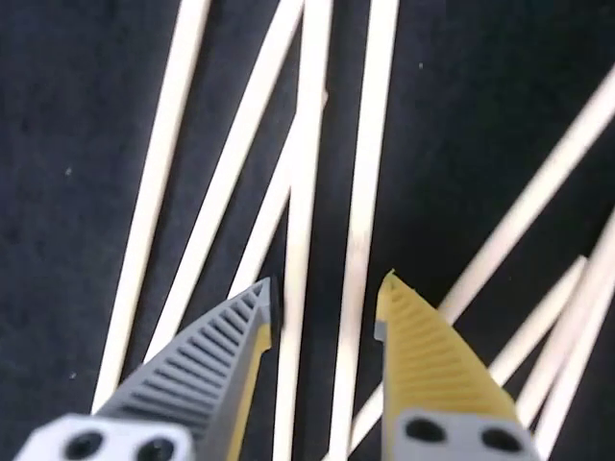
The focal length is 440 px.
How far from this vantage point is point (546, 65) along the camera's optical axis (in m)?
0.103

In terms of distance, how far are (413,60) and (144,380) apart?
9.4 centimetres

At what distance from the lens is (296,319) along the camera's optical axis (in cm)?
12.3

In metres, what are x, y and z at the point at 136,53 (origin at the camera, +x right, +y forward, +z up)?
(-0.038, 0.104, 0.041)

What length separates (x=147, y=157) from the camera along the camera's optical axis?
0.360 ft

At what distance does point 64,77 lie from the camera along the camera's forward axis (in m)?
0.106

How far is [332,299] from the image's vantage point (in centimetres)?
12.5

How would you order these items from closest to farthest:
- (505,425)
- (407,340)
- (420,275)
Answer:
(505,425) → (407,340) → (420,275)

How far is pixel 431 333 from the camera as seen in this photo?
0.103 m

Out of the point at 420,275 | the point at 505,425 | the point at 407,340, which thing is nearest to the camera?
the point at 505,425

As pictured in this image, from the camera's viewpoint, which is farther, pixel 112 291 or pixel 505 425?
pixel 112 291

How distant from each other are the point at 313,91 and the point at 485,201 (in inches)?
2.10

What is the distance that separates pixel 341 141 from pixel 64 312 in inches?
3.68

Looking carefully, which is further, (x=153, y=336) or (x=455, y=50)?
(x=153, y=336)

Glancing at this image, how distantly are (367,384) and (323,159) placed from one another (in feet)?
0.234

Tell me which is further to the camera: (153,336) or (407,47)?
(153,336)

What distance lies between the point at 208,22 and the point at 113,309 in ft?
0.271

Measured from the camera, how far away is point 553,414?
0.133 metres

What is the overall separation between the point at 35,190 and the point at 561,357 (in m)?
0.155

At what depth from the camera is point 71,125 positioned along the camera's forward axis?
110mm

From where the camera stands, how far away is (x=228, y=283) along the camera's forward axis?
12.4cm

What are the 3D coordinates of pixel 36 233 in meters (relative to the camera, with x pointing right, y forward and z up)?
(-0.071, 0.120, -0.002)

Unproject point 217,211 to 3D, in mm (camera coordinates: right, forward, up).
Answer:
(-21, 114, 3)
